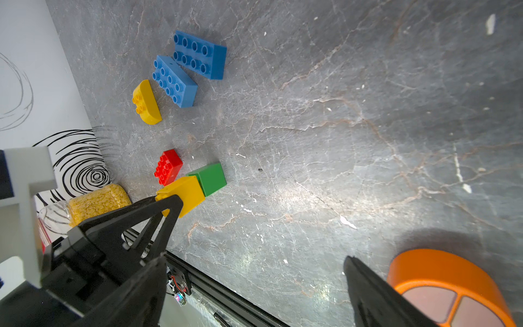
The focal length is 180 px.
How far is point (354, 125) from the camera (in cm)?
14.9
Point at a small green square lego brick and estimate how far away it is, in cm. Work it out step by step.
Position in the image: (209, 174)
Endpoints: (202, 167), (213, 193)
Size in the image = √((213 − 202)² + (193 − 167)²) = 28 px
Actual size ≈ 3.5 cm
Distance from the camera = focal length × actual size / size in the image = 180 × 3.5 / 28 = 22.5 cm
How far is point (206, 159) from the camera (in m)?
0.27
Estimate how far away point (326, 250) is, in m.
0.20
